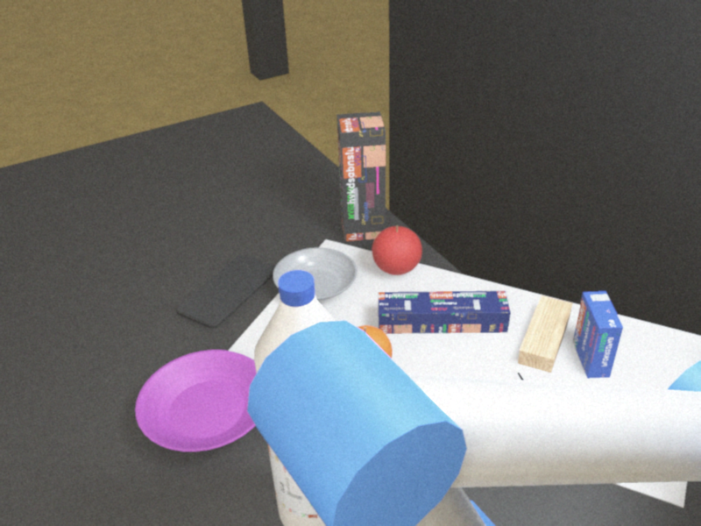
From the viewpoint of this photo, the bowl at 324,269 is 1106 mm away.
From the viewpoint of this photo, the plate at 197,401 is 899 mm away.
For the spot at pixel 643,434 versus the box at 362,174, closer to the camera is the spot at pixel 643,434.
The z-distance from the camera to the spot at pixel 157,316 is 1038 mm.
Of the two, the spot at pixel 522,362 and the spot at pixel 280,470, the farther is the spot at pixel 522,362.
In the comparison between the spot at pixel 483,46 and the spot at pixel 662,89, the closer to the camera is the spot at pixel 662,89.
